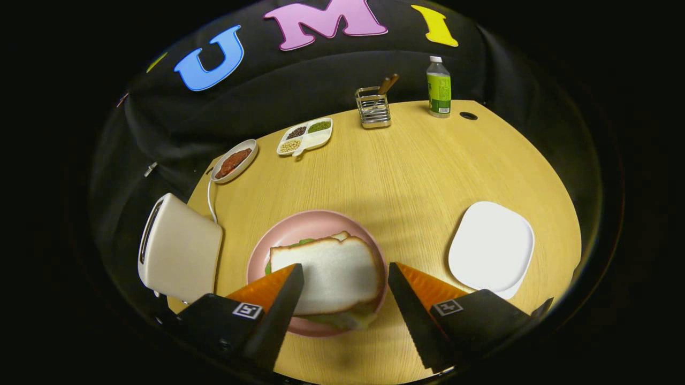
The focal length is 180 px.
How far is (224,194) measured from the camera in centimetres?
42.9

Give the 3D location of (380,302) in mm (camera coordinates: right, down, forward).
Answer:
(35, 125, 153)

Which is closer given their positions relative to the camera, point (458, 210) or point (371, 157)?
point (458, 210)

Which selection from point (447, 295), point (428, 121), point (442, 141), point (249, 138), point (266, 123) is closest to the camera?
point (447, 295)

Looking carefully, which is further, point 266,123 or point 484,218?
point 266,123

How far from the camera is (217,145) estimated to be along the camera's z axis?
60.3cm

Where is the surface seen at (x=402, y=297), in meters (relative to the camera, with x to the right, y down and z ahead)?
(0.040, 0.082, 0.106)

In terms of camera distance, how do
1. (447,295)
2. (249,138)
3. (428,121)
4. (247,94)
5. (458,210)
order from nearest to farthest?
(447,295) < (458,210) < (428,121) < (247,94) < (249,138)

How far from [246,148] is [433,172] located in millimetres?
604

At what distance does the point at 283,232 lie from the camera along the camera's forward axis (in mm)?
259

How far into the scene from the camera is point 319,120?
48.4 cm

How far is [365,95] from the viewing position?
0.41 m

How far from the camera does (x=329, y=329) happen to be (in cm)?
15.0

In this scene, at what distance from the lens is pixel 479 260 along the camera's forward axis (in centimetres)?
16.5

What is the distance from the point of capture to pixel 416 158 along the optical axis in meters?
0.31

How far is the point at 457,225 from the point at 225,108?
2.659ft

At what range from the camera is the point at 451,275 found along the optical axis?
0.17 metres

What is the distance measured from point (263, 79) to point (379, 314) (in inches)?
29.42

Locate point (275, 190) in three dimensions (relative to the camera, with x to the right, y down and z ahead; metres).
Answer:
(-0.158, -0.025, 0.364)

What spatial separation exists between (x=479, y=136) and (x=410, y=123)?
0.19m

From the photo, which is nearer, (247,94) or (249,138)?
(247,94)

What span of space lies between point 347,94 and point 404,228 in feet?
1.80

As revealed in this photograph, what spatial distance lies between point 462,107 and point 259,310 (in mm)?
690
